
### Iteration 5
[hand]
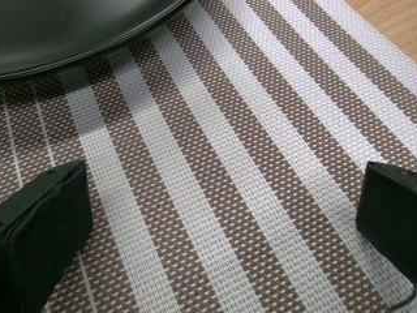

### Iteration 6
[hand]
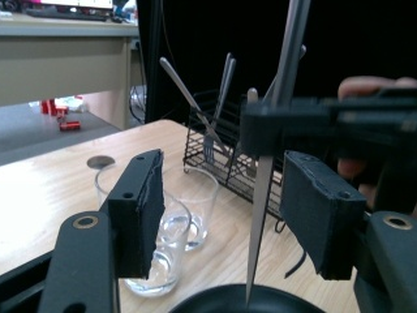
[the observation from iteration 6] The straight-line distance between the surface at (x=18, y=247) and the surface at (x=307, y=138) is 34.8 cm.
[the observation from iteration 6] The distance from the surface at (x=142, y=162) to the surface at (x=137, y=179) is 1.1 cm.
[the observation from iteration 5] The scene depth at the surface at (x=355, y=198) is 10.2 cm.
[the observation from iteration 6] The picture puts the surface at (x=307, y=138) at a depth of 13.3 cm.
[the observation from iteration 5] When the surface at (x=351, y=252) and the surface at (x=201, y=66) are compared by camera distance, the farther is the surface at (x=201, y=66).
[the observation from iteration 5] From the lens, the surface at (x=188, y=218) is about 9.7 cm away.
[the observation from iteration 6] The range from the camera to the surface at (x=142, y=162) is 9.1 cm.
